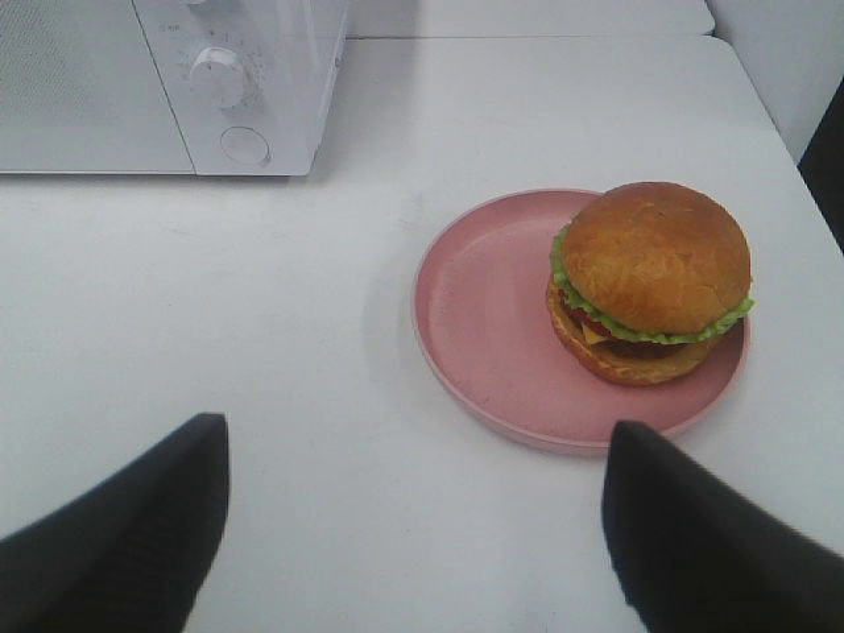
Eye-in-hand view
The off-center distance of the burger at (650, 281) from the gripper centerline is 5 inches to the right.
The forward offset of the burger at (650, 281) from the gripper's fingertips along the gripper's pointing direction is 9 inches.
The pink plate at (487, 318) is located 12 inches from the end effector's fingertips.
